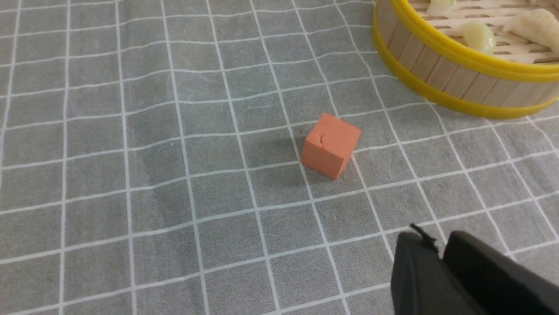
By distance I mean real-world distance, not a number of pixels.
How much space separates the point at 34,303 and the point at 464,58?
1.257ft

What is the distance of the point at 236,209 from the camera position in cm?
31.5

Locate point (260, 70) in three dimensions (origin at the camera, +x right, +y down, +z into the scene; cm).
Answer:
(-2.3, -9.3, 39.8)

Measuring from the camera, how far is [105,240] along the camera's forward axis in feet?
0.965

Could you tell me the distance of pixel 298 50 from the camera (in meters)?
0.418

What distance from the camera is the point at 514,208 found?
340 millimetres

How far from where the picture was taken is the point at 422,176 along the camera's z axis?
34.9 centimetres

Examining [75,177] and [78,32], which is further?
[78,32]

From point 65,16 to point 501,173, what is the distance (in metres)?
0.457

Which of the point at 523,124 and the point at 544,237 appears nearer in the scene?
the point at 544,237

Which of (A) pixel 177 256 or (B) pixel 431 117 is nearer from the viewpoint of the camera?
(A) pixel 177 256

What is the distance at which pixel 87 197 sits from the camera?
0.311 metres

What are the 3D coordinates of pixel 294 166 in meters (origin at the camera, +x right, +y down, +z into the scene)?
(0.011, 0.003, 0.343)

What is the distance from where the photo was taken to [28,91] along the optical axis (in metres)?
0.359

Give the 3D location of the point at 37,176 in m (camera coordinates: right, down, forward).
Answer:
(-0.195, 0.011, 0.317)

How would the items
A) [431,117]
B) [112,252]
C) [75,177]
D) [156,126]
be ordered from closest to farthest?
1. [112,252]
2. [75,177]
3. [156,126]
4. [431,117]

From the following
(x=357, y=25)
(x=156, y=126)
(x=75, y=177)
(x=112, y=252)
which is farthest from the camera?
(x=357, y=25)

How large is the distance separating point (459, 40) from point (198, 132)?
262 millimetres

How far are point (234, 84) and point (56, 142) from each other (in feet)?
0.538

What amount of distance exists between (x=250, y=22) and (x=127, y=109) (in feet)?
0.544

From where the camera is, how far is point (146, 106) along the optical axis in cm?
36.1

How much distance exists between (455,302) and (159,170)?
0.926 feet

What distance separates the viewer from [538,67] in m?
0.339
